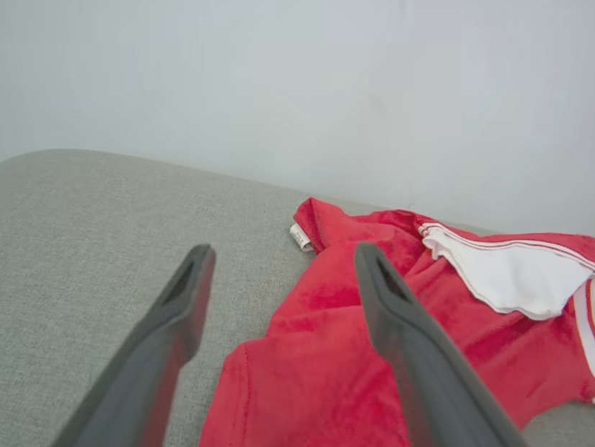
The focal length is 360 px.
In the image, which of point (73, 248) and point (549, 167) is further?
point (549, 167)

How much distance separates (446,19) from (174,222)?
0.506 meters

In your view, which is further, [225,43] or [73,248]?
[225,43]

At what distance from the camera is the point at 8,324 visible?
0.191 meters

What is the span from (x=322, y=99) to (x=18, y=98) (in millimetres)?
547

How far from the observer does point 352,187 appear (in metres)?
0.665

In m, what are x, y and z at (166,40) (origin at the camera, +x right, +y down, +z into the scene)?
(-0.210, -0.291, 0.533)

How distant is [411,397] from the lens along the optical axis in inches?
2.76

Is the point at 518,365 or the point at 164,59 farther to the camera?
the point at 164,59

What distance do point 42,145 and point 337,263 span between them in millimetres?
669

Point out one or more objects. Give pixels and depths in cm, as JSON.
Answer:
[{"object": "label", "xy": [301, 237], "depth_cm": 30.7}]

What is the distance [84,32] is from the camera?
1.723 feet

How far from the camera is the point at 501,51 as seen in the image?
0.553m

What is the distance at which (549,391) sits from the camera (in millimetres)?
227

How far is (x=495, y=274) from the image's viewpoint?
0.294 metres

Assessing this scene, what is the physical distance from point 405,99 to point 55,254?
0.541m

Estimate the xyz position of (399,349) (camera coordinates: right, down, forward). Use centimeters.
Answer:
(2.1, 2.6, 7.5)

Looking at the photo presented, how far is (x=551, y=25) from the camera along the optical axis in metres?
0.536
